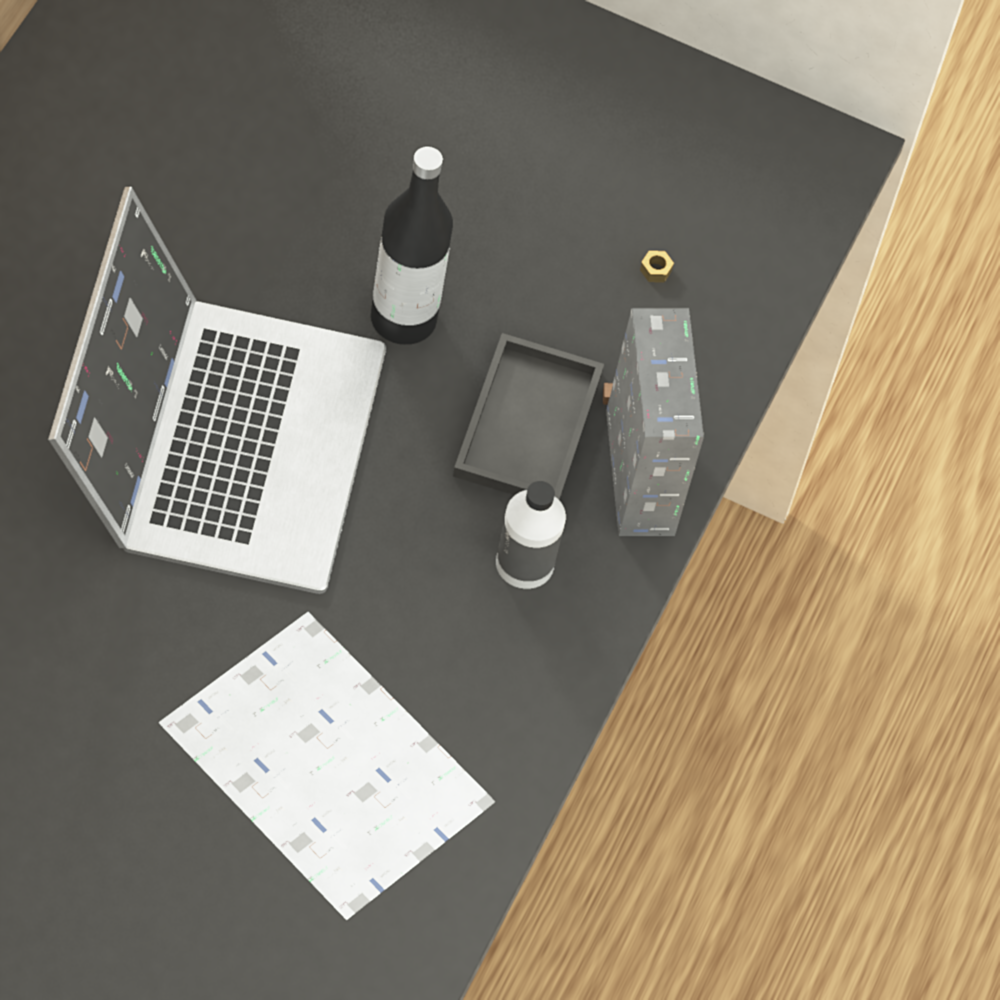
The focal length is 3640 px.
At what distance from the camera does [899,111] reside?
431.3 centimetres

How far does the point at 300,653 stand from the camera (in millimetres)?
3893

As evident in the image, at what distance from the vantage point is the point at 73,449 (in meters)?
3.80

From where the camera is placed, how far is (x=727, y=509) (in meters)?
5.10

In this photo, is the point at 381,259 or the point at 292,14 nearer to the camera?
the point at 381,259

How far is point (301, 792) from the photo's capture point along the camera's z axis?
12.491 ft

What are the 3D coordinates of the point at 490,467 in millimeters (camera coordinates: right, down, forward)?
(-11, -36, 4038)

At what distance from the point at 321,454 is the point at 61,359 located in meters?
0.31

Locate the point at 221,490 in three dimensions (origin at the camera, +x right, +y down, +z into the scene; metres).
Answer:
(-0.304, -0.010, 3.973)

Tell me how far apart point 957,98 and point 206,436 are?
1.91 m

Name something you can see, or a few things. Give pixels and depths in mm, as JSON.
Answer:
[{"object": "nut", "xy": [659, 260], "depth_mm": 4205}, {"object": "laptop", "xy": [211, 421], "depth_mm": 4019}]

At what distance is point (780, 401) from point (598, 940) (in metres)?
0.76

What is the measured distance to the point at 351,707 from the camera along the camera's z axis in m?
3.87

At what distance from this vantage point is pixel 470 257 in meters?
4.19

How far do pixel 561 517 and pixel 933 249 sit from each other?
1.64 meters

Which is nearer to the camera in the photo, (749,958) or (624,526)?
(624,526)

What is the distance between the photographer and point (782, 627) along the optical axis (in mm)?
5011

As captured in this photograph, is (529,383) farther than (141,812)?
Yes
